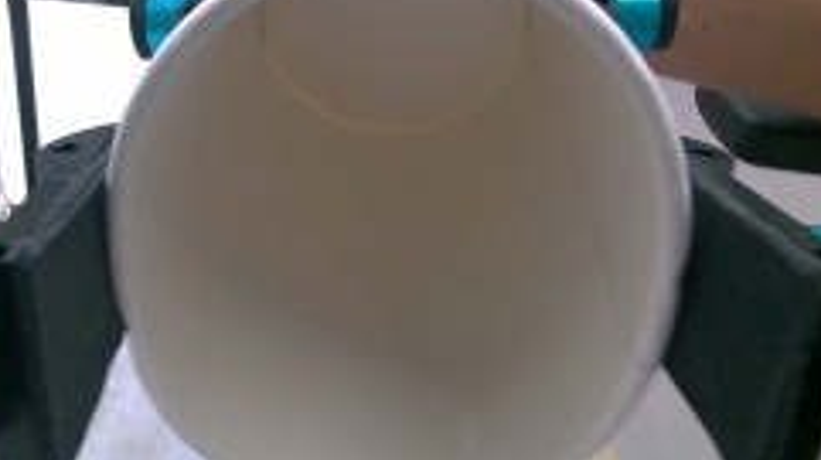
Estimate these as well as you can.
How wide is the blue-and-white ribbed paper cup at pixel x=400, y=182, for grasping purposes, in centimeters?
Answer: My estimate is 6.9cm.
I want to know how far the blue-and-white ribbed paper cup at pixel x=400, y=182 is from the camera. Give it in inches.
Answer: 5.6in from the camera.
